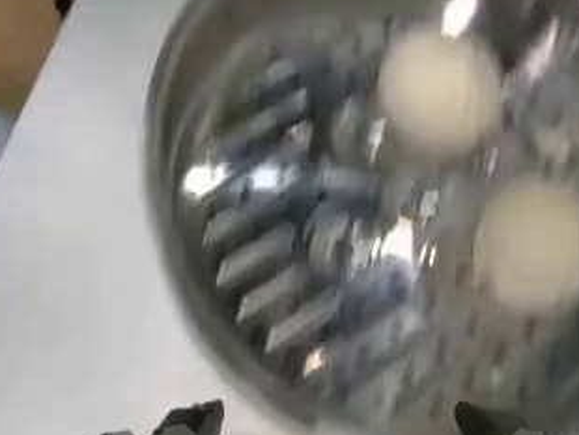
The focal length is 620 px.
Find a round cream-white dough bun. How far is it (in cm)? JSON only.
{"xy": [441, 79], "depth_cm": 35.5}
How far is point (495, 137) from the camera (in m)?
0.386
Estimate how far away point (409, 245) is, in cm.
36.3
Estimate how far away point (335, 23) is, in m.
0.390
